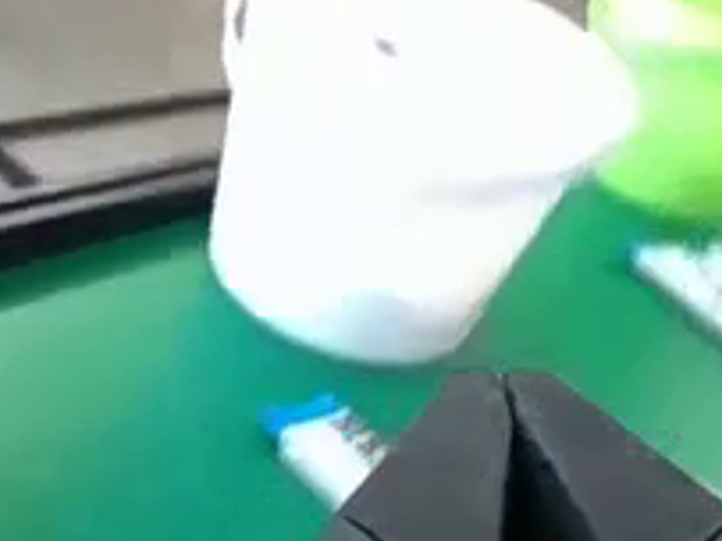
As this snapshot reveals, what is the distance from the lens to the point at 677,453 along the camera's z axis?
44.1cm

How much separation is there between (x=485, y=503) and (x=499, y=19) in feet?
1.368

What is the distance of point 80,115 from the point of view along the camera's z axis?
8.176 ft

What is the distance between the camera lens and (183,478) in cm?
34.3

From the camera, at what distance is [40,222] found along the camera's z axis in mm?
409

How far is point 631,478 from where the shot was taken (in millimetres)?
81

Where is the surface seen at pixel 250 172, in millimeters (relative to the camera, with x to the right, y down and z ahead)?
(-38, -35, 406)

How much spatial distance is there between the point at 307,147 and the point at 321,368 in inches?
3.29

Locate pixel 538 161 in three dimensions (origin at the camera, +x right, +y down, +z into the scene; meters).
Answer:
(0.058, -0.035, 0.371)

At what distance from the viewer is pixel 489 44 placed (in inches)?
18.79

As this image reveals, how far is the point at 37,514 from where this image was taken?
313 mm

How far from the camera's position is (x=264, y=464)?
35.9 cm

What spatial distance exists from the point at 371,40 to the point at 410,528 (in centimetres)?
42.6

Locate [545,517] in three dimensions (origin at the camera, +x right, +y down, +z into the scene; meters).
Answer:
(0.014, 0.018, 0.085)

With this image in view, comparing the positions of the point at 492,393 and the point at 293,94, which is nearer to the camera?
the point at 492,393

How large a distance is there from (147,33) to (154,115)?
47.5 cm

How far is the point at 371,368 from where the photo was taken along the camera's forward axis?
1.390ft

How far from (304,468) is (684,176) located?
35.9 cm

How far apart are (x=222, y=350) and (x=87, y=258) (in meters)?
0.064
